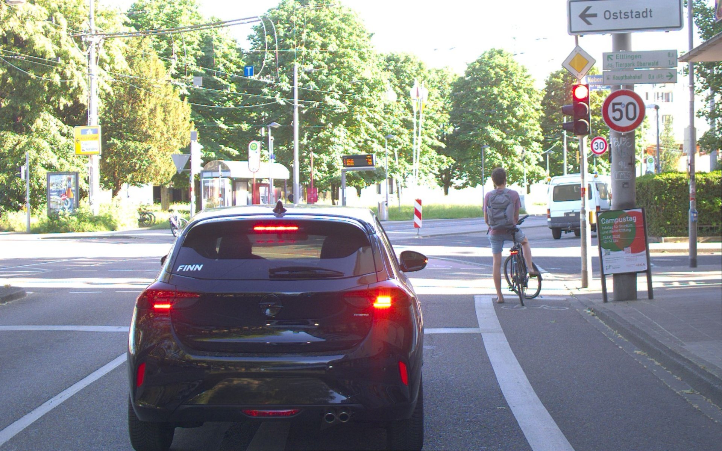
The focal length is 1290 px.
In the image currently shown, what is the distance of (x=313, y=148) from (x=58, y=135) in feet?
63.4

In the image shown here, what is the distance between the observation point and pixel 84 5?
60.6 meters

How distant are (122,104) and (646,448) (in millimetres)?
58077

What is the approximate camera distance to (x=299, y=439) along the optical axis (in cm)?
724

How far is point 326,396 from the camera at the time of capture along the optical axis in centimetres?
688

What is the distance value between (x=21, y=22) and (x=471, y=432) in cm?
5156

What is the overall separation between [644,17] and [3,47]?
45.4 m

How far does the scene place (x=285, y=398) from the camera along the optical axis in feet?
22.7

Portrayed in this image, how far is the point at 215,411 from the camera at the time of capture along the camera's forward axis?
22.7ft

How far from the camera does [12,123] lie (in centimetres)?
6066

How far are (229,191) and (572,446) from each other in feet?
171

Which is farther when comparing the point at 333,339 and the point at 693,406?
the point at 693,406

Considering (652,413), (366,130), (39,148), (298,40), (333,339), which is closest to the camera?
(333,339)

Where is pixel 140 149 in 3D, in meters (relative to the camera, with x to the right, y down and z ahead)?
(-10.60, -3.44, 62.44)

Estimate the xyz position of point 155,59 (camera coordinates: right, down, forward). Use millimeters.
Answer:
(-10050, -7941, 63786)

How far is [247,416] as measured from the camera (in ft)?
22.5

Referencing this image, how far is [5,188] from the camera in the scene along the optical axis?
201 feet

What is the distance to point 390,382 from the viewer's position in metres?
6.95

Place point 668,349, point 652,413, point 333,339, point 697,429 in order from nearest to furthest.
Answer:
point 333,339 → point 697,429 → point 652,413 → point 668,349

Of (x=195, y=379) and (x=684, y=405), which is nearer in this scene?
(x=195, y=379)

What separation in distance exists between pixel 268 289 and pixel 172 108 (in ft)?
186

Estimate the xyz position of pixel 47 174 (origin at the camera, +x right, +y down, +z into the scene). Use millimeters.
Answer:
(-14298, -2142, 59159)

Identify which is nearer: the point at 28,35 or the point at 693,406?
the point at 693,406
